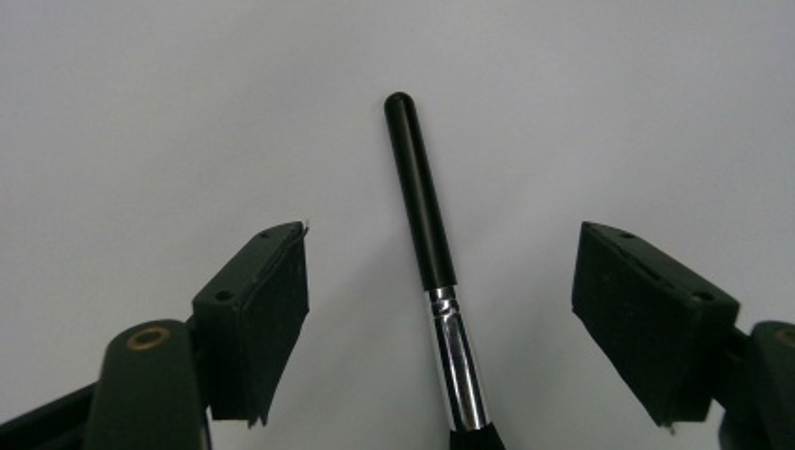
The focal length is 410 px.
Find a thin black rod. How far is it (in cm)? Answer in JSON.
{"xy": [432, 248], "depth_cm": 14.1}
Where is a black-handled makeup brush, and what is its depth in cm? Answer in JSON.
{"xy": [473, 432], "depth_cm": 12.9}
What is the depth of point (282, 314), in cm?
8.3
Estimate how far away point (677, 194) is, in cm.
14.5
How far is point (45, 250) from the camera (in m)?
0.16
